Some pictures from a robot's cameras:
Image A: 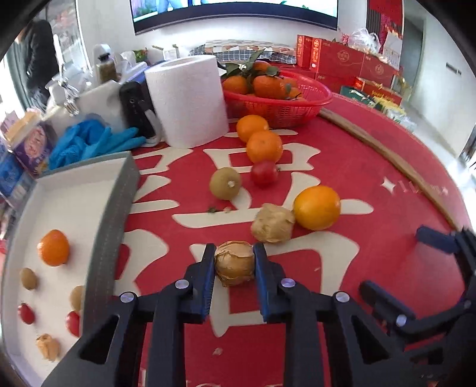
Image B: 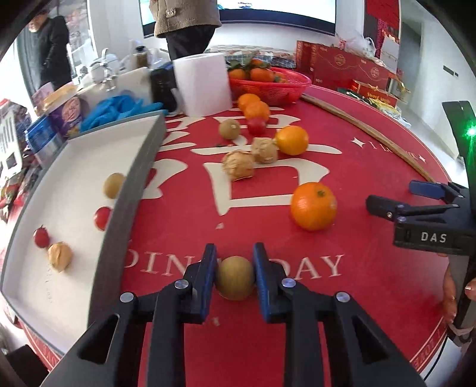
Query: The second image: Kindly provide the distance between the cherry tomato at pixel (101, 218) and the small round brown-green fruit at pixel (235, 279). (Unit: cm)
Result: As the crow flies, the cherry tomato at pixel (101, 218) to the small round brown-green fruit at pixel (235, 279) is 12.4 cm.
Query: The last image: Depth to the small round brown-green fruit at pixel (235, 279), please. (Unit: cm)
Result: Seen from the camera, the small round brown-green fruit at pixel (235, 279) lies at a depth of 9.5 cm.
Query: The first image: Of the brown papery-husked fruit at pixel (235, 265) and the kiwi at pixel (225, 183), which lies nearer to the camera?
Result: Of the kiwi at pixel (225, 183) and the brown papery-husked fruit at pixel (235, 265), the one nearer the lens is the brown papery-husked fruit.
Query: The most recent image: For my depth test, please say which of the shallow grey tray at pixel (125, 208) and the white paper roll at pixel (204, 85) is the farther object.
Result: When the shallow grey tray at pixel (125, 208) and the white paper roll at pixel (204, 85) are compared by camera distance, the farther is the white paper roll.
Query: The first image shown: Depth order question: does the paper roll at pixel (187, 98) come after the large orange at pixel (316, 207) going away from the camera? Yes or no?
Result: Yes
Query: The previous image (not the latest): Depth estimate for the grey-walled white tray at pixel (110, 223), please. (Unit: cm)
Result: The grey-walled white tray at pixel (110, 223) lies at roughly 12.0 cm from the camera.
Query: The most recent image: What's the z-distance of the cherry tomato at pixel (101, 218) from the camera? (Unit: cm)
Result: Relative to the camera, the cherry tomato at pixel (101, 218) sits at a depth of 13.0 cm.
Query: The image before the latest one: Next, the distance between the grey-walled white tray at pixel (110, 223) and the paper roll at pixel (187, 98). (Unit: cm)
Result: The paper roll at pixel (187, 98) lies at a distance from the grey-walled white tray at pixel (110, 223) of about 13.6 cm.
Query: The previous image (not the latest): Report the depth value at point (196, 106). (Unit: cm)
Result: The estimated depth of point (196, 106) from the camera is 16.7 cm.
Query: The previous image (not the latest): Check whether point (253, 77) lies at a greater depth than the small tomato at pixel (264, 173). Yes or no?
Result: Yes
